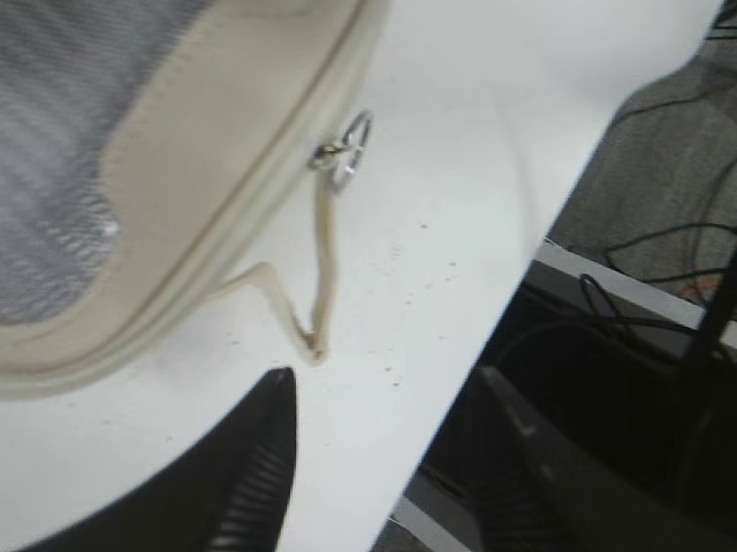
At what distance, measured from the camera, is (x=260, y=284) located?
0.868 ft

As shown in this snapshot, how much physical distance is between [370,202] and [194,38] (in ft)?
0.493

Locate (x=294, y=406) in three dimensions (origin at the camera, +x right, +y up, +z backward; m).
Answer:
(-0.015, -0.031, -0.117)

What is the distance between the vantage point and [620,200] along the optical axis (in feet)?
4.491

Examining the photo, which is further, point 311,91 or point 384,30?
point 384,30

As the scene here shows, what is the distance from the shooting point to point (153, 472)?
258mm

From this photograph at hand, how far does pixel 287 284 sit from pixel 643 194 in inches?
52.19

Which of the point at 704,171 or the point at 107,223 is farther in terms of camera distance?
the point at 704,171

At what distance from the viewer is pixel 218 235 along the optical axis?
13.5 cm

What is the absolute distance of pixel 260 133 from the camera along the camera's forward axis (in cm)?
13.6

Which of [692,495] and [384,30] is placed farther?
[692,495]

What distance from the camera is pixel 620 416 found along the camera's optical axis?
1.654ft

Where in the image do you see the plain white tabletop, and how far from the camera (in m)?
(462, 173), 0.286 m

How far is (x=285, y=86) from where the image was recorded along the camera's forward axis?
0.137 m

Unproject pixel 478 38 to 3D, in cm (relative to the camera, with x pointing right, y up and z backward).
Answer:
(5.5, 11.0, -28.6)

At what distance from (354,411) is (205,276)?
0.533ft

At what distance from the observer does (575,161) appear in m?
0.301
